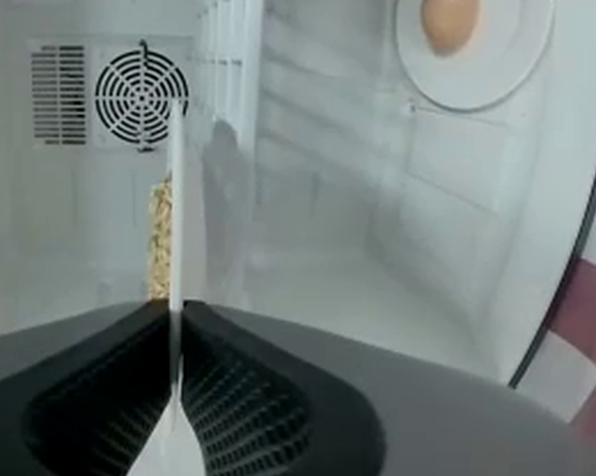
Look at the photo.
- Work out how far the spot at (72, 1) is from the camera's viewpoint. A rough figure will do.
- 19 centimeters.
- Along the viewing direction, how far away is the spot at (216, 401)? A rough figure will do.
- 10 centimeters.
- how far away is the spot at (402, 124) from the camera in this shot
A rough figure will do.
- 35 centimeters.
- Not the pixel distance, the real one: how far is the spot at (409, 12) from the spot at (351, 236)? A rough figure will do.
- 24 centimeters.
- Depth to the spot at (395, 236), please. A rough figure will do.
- 38 centimeters.
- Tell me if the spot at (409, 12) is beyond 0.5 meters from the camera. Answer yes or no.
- No.
